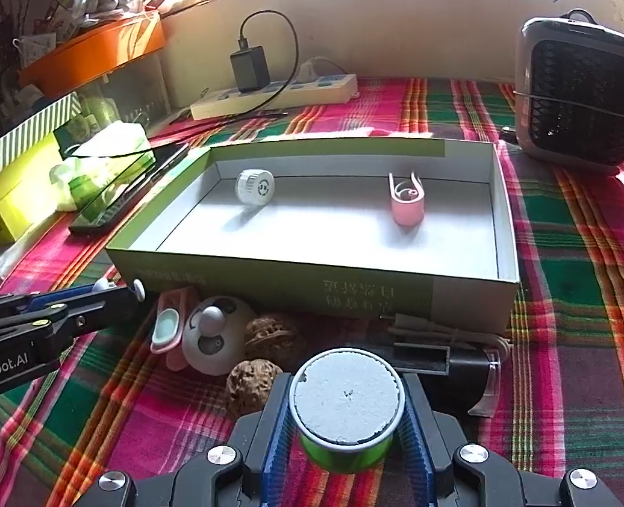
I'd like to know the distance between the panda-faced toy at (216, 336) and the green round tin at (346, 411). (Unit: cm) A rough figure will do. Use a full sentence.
distance from the panda-faced toy at (216, 336) to the green round tin at (346, 411) is roughly 9 cm
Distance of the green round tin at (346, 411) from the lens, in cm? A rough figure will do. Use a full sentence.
The green round tin at (346, 411) sits 10 cm from the camera.
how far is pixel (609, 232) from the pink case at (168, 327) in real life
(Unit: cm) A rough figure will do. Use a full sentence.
Going straight from the pink case at (168, 327) to pixel (609, 232) covers 29 cm.
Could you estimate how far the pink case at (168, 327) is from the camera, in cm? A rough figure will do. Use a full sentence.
From the lens, the pink case at (168, 327) is about 18 cm away.
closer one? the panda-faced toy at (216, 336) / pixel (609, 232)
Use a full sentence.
Weighing the panda-faced toy at (216, 336) against pixel (609, 232) for camera distance, the nearer is the panda-faced toy at (216, 336).
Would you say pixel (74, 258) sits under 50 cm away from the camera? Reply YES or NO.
YES.
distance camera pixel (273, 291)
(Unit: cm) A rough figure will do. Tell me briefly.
The depth of pixel (273, 291) is 19 cm.
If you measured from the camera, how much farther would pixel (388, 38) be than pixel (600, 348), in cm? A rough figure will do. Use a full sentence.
The camera's distance to pixel (388, 38) is greater than its distance to pixel (600, 348) by 37 cm.
